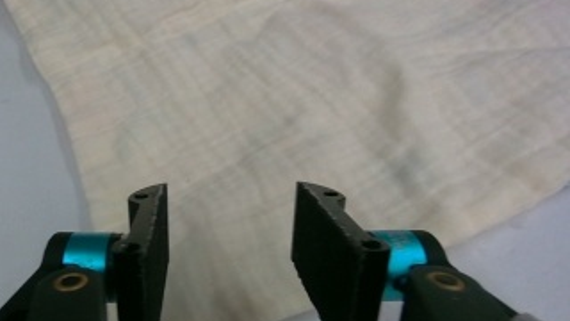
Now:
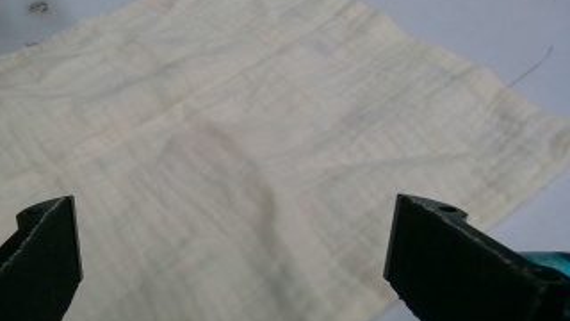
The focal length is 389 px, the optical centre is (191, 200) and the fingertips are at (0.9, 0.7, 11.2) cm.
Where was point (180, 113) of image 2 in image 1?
out of view
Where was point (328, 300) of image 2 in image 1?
[468, 188]
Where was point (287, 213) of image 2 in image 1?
[418, 92]
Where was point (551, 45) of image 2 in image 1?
out of view
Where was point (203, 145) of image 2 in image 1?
[313, 22]
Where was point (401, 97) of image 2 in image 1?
out of view
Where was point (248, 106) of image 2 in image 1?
out of view
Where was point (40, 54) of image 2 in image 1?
out of view
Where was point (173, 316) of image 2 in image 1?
[282, 191]
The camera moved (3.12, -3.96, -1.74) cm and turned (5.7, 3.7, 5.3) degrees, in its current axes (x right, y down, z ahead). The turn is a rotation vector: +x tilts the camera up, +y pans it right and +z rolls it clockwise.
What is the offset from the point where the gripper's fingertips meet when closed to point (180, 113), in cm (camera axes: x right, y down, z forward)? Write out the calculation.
Same point in image 1: out of view, so can't triangulate
Depth ≈ 23.0 cm
Right of the camera = (x - centre x) × depth / focal length = (180 - 191) × 23.0 / 389 = -0.7 cm
Down from the camera = (y - centre y) × depth / focal length = (113 - 200) × 23.0 / 389 = -5.1 cm
From the fingertips = (right, down, depth) - fingertips = (-0.7, -5.1, 23.0) - (0.9, 0.7, 11.2) = (-1.6, -5.8, 11.8) cm
Would closing now pinch that exact spot? no
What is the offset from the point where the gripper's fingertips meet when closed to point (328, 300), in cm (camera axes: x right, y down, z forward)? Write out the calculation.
Same point in image 1: (468, 188)
Lens distortion: small
Corrected for the turn = (468, 188) rotated by (-5.7, -3.7, -5.3) degrees = (431, 203)
Shift in x = 431 - 328 = 103 px
Pixels from centre = 431 - 191 = 240 px
Depth = (focal length × move right - pixels from centre × move ahead) / shift = (389 × 3.12 - 240 × (-1.74)) / 103 = (1213.68 - (-417.6)) / 103 = 1631.28 / 103 = 15.8 cm
Right of the camera = (x - centre x) × depth / focal length = (328 - 191) × 15.8 / 389 = 5.6 cm
Down from the camera = (y - centre y) × depth / focal length = (300 - 200) × 15.8 / 389 = 4.1 cm
From the fingertips = (right, down, depth) - fingertips = (5.6, 4.1, 15.8) - (0.9, 0.7, 11.2) = (4.7, 3.4, 4.6) cm
Would closing now pinch that exact spot? no
